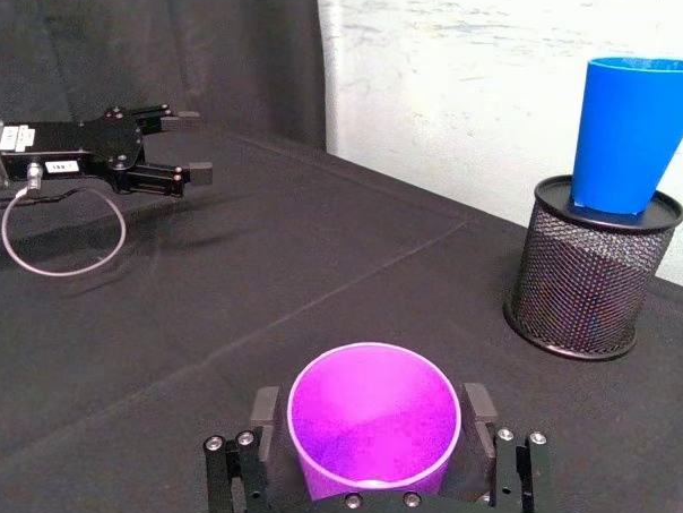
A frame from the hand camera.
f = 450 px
What is the distance between the camera and point x=252, y=263? 0.41 metres
Say the depth of point x=342, y=195. 0.54 metres
How far is point x=463, y=330 from where the picture was taken? 0.32 metres
Of the two, point x=349, y=274 and point x=182, y=341, which is closest to the camera? Point x=182, y=341
What's the z-distance of point x=207, y=122 from the camera? 0.85 metres
